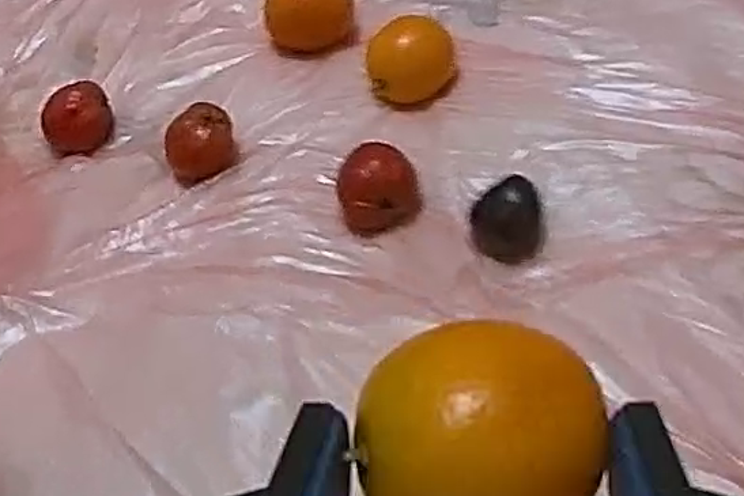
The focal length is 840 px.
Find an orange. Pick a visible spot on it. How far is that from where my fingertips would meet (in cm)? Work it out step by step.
Where the fingertips would meet: at (484, 436), depth ≈ 12.9 cm
Orange: at (480, 442), depth ≈ 10.7 cm
Ahead = object depth - fingertip depth = 10.7 - 12.9 = -2.2 cm
Right of the fingertips ≈ -0.1 cm
Down from the fingertips ≈ -0.5 cm
Distance = √(ahead² + right² + down²) = √((-2.2)² + (-0.1)² + (-0.5)²) = 2.3 cm
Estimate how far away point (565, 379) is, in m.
0.116
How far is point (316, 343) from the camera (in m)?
0.276
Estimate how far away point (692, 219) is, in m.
0.306
